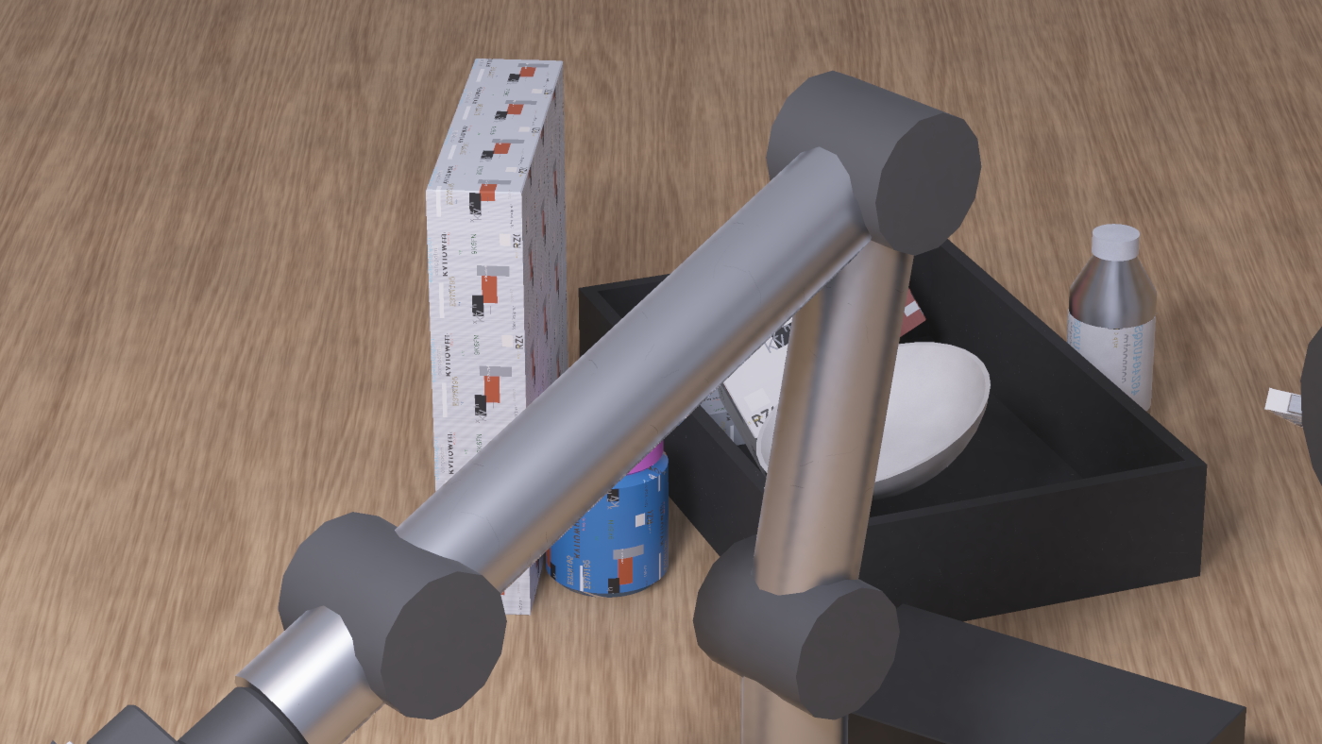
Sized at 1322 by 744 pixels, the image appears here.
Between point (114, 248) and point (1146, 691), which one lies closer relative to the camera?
point (1146, 691)

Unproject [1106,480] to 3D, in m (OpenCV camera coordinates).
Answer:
(0.262, 0.064, 2.228)

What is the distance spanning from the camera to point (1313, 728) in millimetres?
2115

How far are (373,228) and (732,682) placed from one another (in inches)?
28.13

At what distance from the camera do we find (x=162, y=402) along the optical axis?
2.503 metres

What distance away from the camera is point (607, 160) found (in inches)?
113.69

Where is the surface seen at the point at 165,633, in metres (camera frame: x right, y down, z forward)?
(-0.290, 0.153, 2.219)

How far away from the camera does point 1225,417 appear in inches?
97.48

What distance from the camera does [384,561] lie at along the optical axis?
1646mm

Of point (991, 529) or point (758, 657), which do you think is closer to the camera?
point (758, 657)

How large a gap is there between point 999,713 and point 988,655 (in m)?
0.063

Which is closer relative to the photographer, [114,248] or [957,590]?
[957,590]

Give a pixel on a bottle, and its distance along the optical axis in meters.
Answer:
(1115, 312), 2.407 meters

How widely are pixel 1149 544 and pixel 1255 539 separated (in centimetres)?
9.9

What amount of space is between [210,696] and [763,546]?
446mm

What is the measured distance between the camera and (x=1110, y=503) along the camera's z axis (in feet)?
7.323

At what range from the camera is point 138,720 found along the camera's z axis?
162.6cm

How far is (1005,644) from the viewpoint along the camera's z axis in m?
2.107
